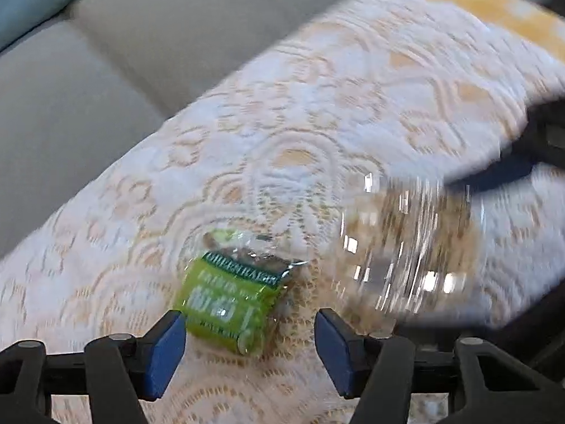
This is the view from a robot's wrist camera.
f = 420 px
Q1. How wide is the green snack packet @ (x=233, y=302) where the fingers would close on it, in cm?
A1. I'd say 5.3cm.

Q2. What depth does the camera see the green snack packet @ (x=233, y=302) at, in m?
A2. It's roughly 0.220m from the lens.

